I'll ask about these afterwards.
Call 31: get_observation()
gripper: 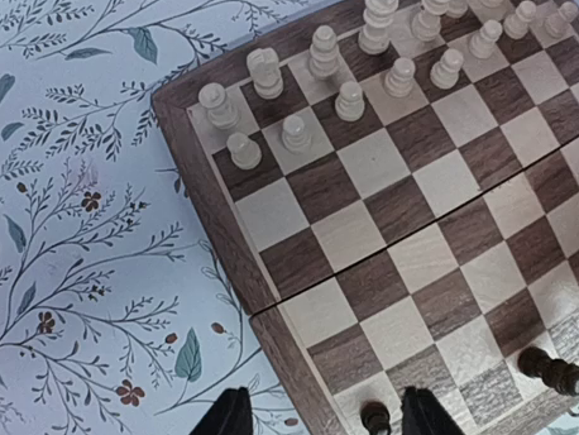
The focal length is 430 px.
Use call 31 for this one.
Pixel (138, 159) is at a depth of 10 inches.
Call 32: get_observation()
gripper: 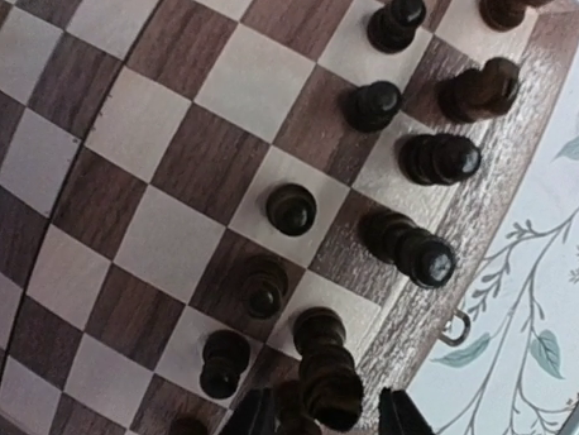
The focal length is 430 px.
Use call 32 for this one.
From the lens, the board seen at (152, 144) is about 5 inches away.
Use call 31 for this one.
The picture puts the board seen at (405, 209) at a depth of 9 inches.
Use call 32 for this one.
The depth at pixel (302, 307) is 6 inches.
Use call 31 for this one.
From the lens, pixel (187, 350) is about 10 inches away.
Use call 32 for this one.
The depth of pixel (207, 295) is 6 inches.
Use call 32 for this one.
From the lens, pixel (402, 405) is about 3 inches away.
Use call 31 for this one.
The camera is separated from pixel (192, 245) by 10 inches.
